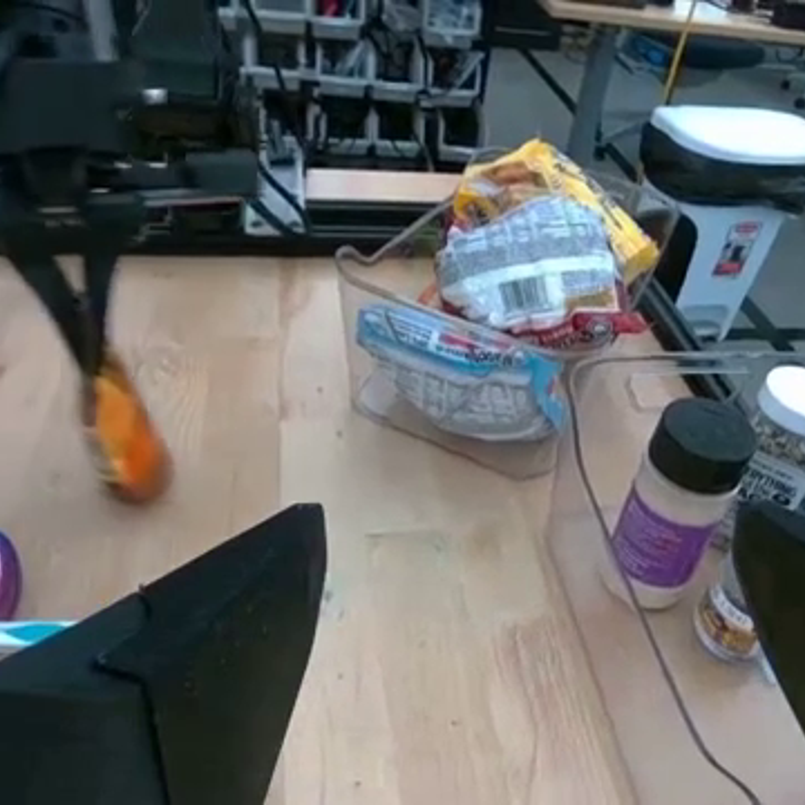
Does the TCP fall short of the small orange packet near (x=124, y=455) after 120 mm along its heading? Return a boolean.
true
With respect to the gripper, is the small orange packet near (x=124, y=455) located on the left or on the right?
left
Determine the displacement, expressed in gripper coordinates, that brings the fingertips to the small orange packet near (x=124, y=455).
183 mm left, then 99 mm down, then 243 mm forward
